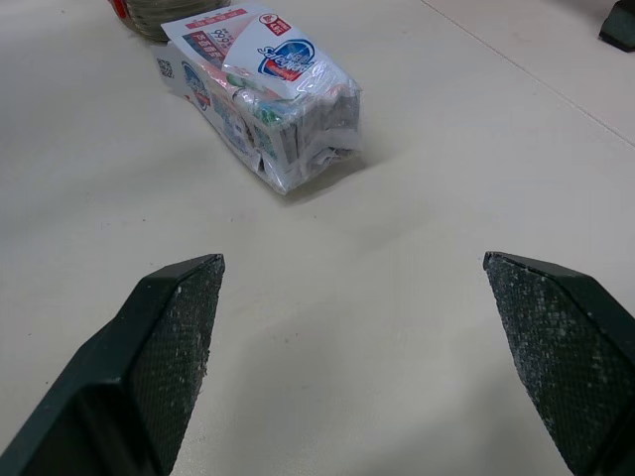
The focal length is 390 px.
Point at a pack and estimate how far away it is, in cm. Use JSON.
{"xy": [260, 87], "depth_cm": 16.0}
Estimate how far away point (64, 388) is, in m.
0.056
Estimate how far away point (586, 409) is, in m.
0.065
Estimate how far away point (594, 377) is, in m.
0.063
